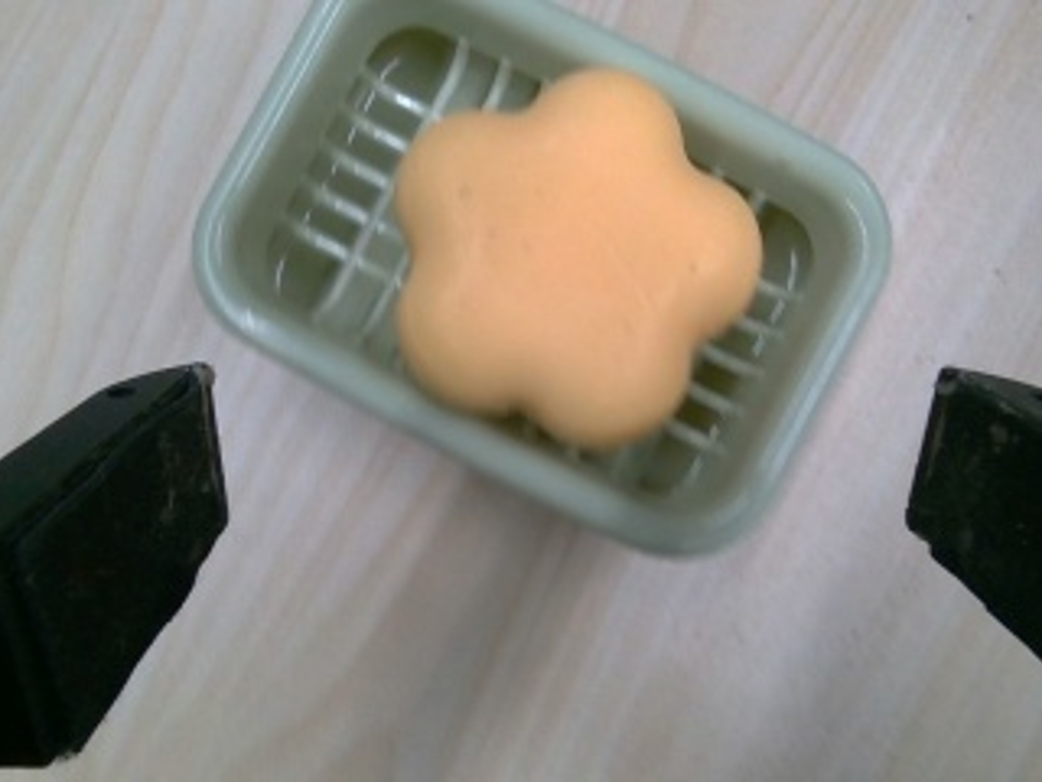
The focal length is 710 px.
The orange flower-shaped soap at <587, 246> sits 11.7 centimetres from the camera.
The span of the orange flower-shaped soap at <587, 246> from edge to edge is 6.3 centimetres.
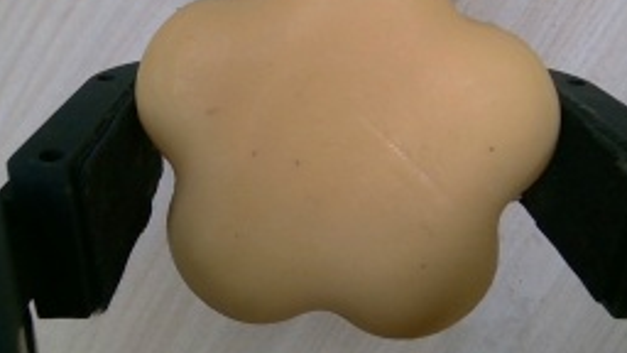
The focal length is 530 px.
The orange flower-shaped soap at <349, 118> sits 7.5 centimetres from the camera.
